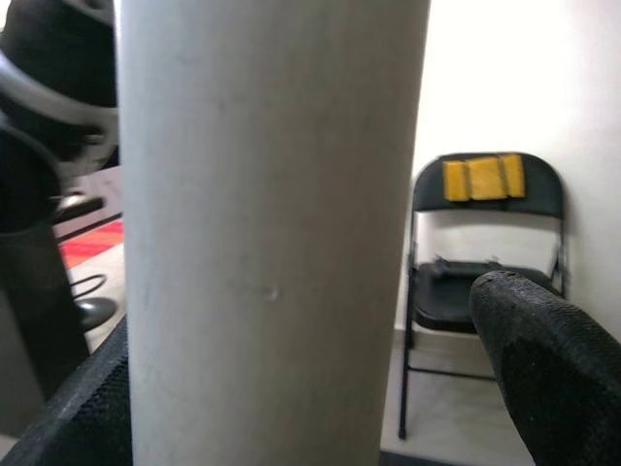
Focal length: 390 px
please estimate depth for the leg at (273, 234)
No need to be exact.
0.05 m

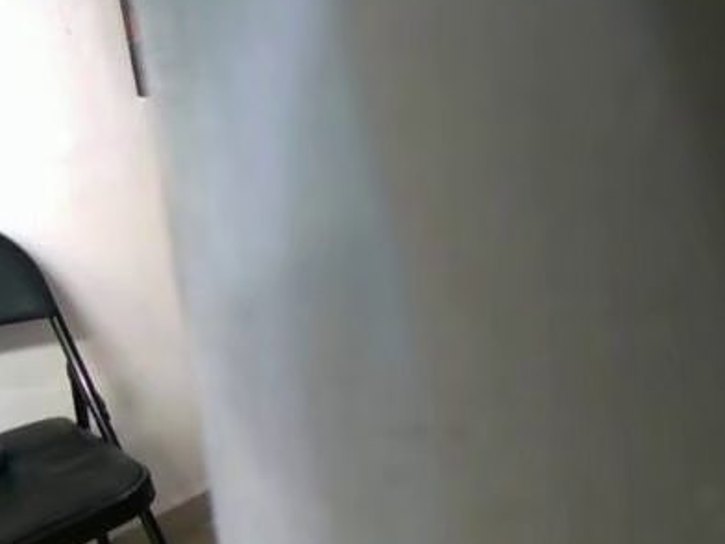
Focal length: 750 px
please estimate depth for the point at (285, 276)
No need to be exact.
0.05 m

